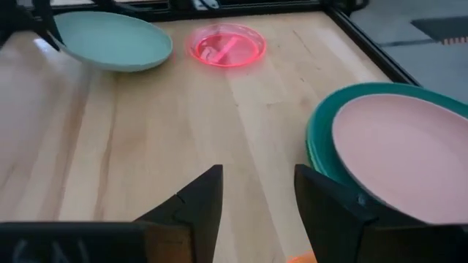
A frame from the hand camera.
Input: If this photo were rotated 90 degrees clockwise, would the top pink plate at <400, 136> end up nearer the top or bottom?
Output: bottom
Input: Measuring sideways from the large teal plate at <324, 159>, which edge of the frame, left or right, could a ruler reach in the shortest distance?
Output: right
